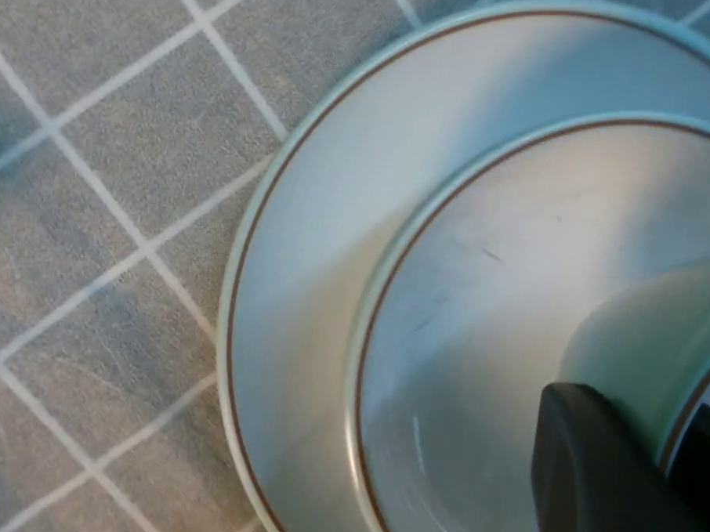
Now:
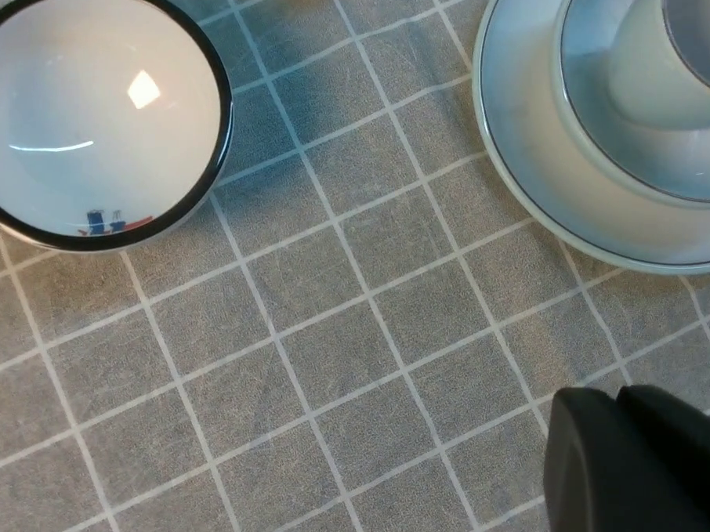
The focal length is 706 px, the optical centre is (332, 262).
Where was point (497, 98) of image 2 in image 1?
[285, 434]
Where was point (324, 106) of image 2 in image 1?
out of view
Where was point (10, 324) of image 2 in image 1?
out of view
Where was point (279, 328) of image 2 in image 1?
out of view
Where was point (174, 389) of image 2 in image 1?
out of view
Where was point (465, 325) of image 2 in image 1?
out of view
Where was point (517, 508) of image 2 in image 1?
out of view
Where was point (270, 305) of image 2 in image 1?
out of view
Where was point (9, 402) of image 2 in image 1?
out of view
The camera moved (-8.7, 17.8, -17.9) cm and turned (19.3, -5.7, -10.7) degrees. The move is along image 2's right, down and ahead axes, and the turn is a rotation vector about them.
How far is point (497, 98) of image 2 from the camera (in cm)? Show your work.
Same point in image 1: (285, 434)
Lens distortion: small
With the camera's turn undone = (285, 434) rotated by (-19.3, 5.7, 10.7) degrees = (293, 710)
Shift in y = 710 - 98 = 612 px
Pixels from centre = 710 - 262 = 448 px
Depth = (focal length * move down - pixels from centre * move ahead) / shift = (706 * 17.8 - 448 * (-17.9)) / 612 = (12566.8 - (-8019.2)) / 612 = 20586 / 612 = 33.6 cm
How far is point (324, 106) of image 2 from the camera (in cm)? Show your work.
Same point in image 1: out of view, so can't triangulate
Depth: about 34.5 cm
